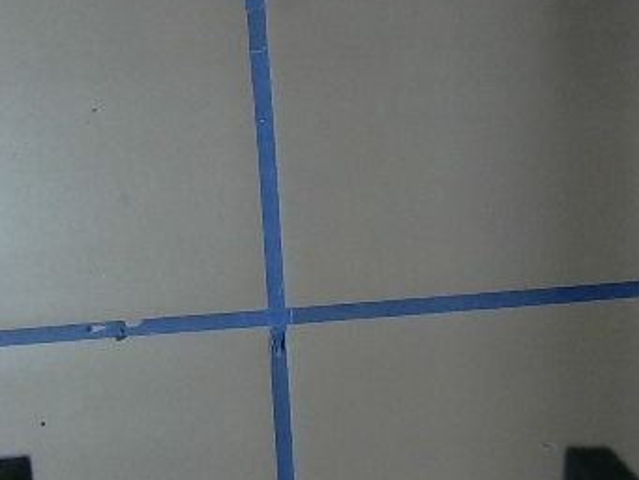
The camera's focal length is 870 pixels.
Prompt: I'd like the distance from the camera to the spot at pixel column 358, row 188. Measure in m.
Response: 0.500 m

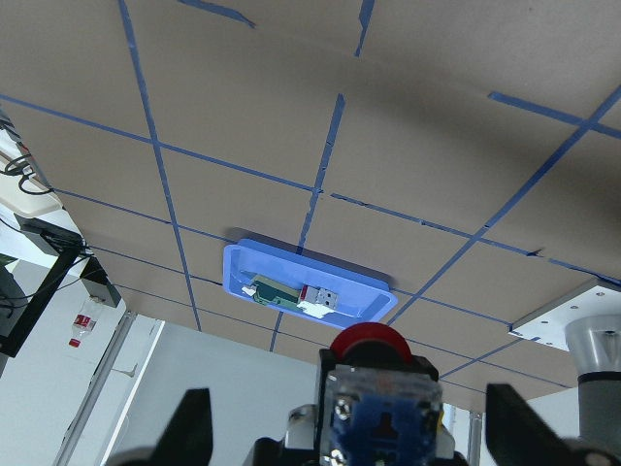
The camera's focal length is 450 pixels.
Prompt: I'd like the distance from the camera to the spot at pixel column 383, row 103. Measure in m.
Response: 0.481 m

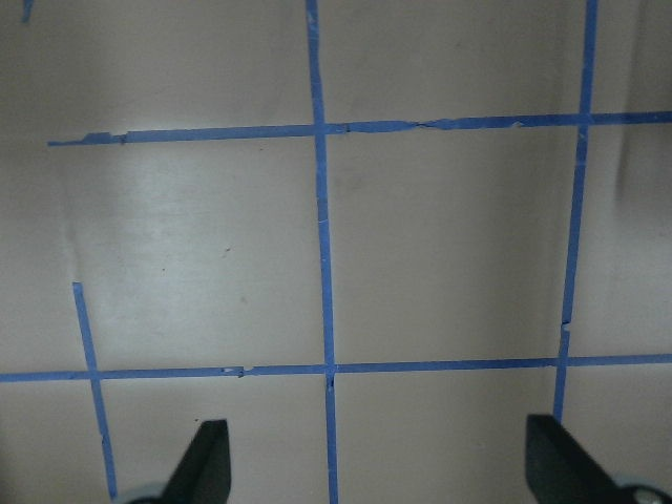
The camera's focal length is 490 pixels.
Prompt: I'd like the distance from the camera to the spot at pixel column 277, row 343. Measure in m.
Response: 0.498 m

